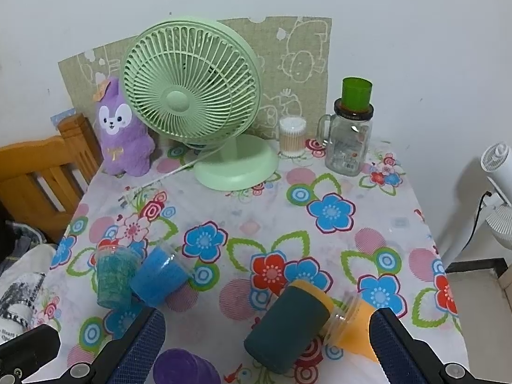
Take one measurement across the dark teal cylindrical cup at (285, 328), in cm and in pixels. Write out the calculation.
Physical size ≈ 6.4 cm
Edges: (265, 313), (308, 346)
Size in pixels = √((308 - 265)² + (346 - 313)²) = 54 px
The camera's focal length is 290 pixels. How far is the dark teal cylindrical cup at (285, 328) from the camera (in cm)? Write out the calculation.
Distance from the camera = focal length · physical size / size in pixels = 290 · 6.4 / 54 = 34.4 cm
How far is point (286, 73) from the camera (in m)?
0.521
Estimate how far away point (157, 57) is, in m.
0.305
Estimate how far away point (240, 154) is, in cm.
57.0
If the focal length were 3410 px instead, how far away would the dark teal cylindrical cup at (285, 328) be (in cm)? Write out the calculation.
Distance from the camera = focal length · physical size / size in pixels = 3410 · 6.4 / 54 = 404.1 cm
